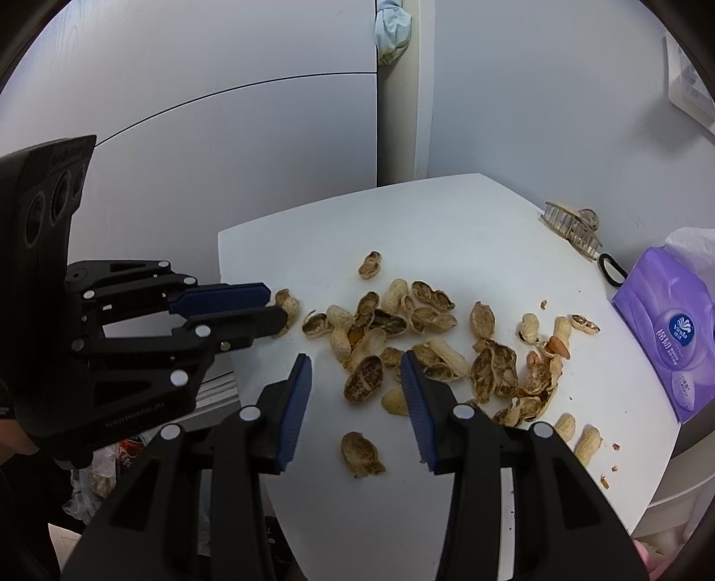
| camera range to the point at [186, 146] (inches) | 10.6 |
| line length the point at [186, 146] to the point at [455, 256] (inches) | 13.8 |
| the point at [471, 238] camera depth (inches) | 8.5 |
| farther of the point at [148, 412] and the point at [455, 256] | point at [455, 256] |
| the point at [229, 309] z-depth (inches) | 5.5 |
| deeper of the point at [356, 144] and the point at [360, 515] | point at [356, 144] |
